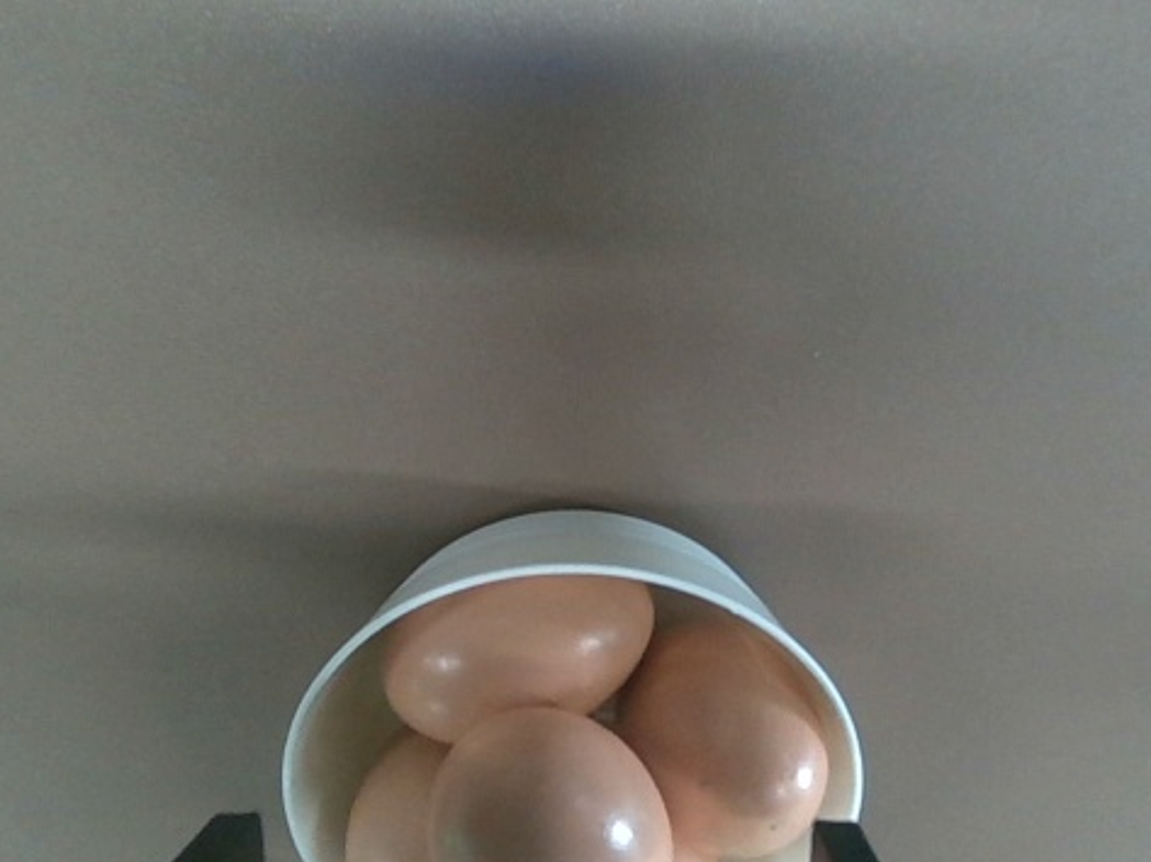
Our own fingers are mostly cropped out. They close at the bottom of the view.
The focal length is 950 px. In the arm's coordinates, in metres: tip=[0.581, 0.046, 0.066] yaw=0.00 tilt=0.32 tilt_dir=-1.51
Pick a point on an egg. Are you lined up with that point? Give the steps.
Egg: at (551, 843)
Going straight down, the gripper lands at: (547, 829)
Offset right in the picture ~ 0.001 m
Offset up in the picture ~ -0.002 m
Picture right, in the arm's axes = (cos(yaw), sin(yaw)) = (cos(0.00), sin(0.00)) = (1.000, 0.000)
Picture up, in the arm's axes = (-sin(yaw), cos(yaw)) = (0.000, 1.000)
Move = offset right * picture right + offset up * picture up = 0.001 * (1.000, 0.000) + (-0.002) * (0.000, 1.000) = (0.001, -0.002) m
Target = tip + move = (0.581, 0.046) + (0.001, -0.002) = (0.582, 0.044) m
Length of the move = sqrt(0.001**2 + (-0.002)**2) = 0.002 m
Lined up (within 0.02 m)? 0.002 < 0.02, so yes
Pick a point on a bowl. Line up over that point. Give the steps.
Bowl: at (341, 729)
Going straight down, the gripper lands at: (547, 829)
Offset right in the picture ~ -0.045 m
Offset up in the picture ~ -0.006 m, after correcting for the viewing angle (in raw pixels, the point is above the landing spot)
Picture right, in the arm's axes = (cos(yaw), sin(yaw)) = (cos(0.00), sin(0.00)) = (1.000, 0.000)
Picture up, in the arm's axes = (-sin(yaw), cos(yaw)) = (0.000, 1.000)
Move = offset right * picture right + offset up * picture up = -0.045 * (1.000, 0.000) + (-0.006) * (0.000, 1.000) = (-0.045, -0.006) m
Target = tip + move = (0.581, 0.046) + (-0.045, -0.006) = (0.536, 0.040) m
Length of the move = sqrt((-0.045)**2 + (-0.006)**2) = 0.045 m
Lined up before the move (within 0.02 m)? 0.045 >= 0.02, so no
